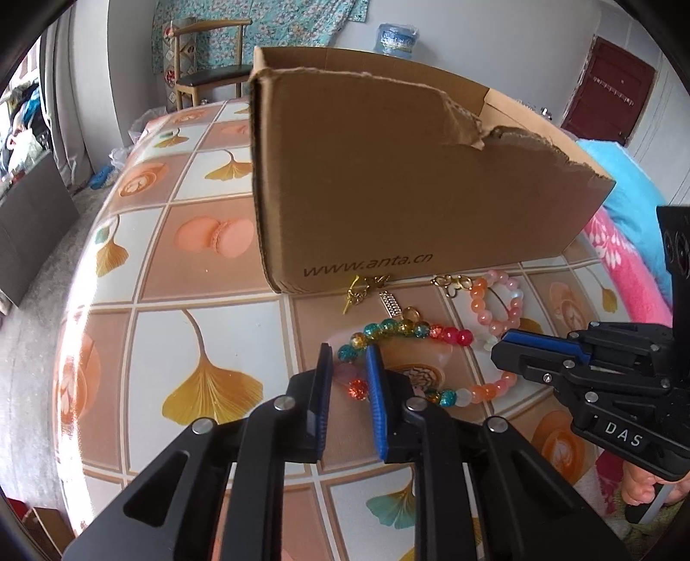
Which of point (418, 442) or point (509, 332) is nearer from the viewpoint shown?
point (418, 442)

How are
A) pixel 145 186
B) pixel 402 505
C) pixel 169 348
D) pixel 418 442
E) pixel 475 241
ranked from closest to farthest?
1. pixel 418 442
2. pixel 402 505
3. pixel 169 348
4. pixel 475 241
5. pixel 145 186

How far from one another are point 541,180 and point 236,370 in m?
0.193

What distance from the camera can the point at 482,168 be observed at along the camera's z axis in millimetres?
97

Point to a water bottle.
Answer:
(396, 39)

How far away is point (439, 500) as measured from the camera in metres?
0.041

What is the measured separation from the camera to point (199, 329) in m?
0.125

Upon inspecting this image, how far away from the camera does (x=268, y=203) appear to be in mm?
90

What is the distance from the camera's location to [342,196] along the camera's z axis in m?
0.095

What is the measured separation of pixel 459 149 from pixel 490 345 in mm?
117

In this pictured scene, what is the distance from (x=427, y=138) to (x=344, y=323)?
0.326 feet

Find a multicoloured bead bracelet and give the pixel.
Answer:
[405, 330]

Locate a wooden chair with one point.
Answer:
[206, 56]

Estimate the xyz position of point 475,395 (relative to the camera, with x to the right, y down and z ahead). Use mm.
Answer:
(70, 56, 124)

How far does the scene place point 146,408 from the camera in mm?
95

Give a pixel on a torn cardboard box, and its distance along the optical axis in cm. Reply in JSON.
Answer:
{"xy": [410, 194], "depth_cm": 10.3}

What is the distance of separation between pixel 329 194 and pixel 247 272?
0.082 meters

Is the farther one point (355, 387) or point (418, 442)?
point (355, 387)

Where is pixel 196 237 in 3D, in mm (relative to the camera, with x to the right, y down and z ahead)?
(-103, -37, 160)

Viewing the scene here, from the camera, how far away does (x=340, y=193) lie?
3.70 inches

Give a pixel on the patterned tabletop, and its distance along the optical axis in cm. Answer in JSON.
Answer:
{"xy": [206, 336], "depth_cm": 12.4}

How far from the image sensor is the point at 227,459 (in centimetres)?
6.1
